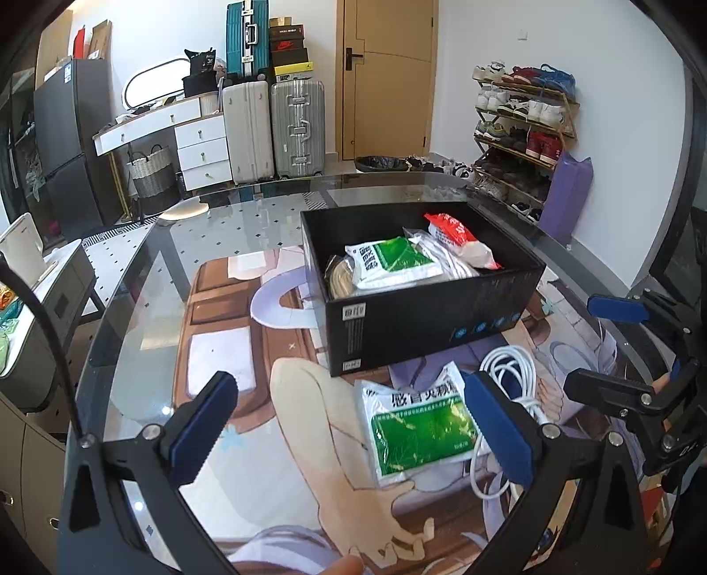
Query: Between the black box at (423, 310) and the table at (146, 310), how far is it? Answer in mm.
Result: I'd say 273 mm.
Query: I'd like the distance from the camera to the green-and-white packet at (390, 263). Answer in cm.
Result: Roughly 19.2 cm from the viewpoint.
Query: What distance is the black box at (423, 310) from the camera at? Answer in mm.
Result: About 163 mm.
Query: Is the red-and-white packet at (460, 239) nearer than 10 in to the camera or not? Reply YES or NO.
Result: YES
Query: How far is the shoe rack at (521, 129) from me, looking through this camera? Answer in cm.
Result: Its depth is about 119.4 cm.
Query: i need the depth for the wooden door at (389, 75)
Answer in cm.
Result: Estimated at 175.6 cm.
